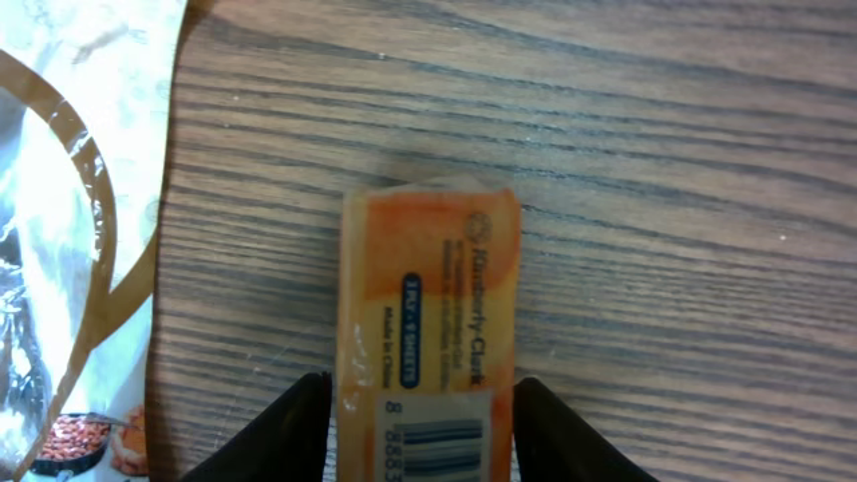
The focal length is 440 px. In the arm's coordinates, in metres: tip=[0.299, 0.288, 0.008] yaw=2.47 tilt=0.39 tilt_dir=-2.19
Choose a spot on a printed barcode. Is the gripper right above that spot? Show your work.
Printed barcode: pixel (443, 447)
Spot straight below the gripper: (423, 399)
Gap right in the image ≈ 0.004 m
Gap up in the image ≈ 0.000 m
Image right, in the arm's axes = (cos(yaw), sin(yaw)) = (cos(2.47), sin(2.47)) = (-0.783, 0.622)
Image up, in the arm's axes = (-sin(yaw), cos(yaw)) = (-0.622, -0.783)
Move = gap right × image right + gap up × image up = 0.004 × (-0.783, 0.622) + 0.000 × (-0.622, -0.783) = (-0.003, 0.002) m
Target = tip + move = (0.299, 0.288) + (-0.003, 0.002) = (0.296, 0.290) m
Length of the move = √((-0.003)² + 0.002²) = 0.004 m
Lined up (within 0.02 m)? 0.004 < 0.02, so yes
